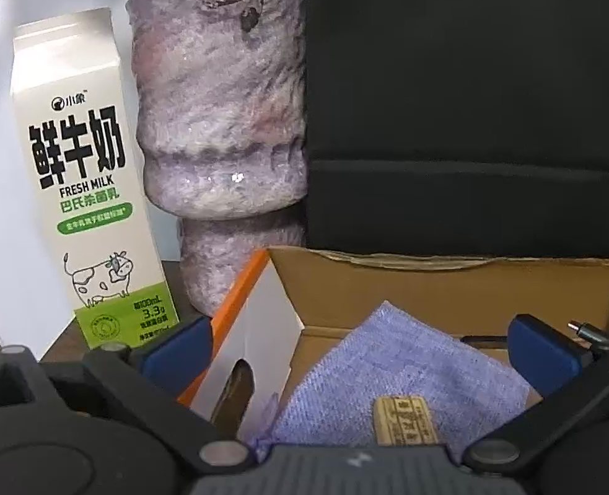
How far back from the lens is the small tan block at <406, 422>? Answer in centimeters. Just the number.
17.1
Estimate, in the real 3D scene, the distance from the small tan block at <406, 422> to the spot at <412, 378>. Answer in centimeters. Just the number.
3.5
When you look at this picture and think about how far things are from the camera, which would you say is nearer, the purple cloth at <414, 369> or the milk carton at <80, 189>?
purple cloth
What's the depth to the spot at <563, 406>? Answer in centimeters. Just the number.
6.8
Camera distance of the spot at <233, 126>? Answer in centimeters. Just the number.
25.9
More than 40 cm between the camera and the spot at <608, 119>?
Nope.
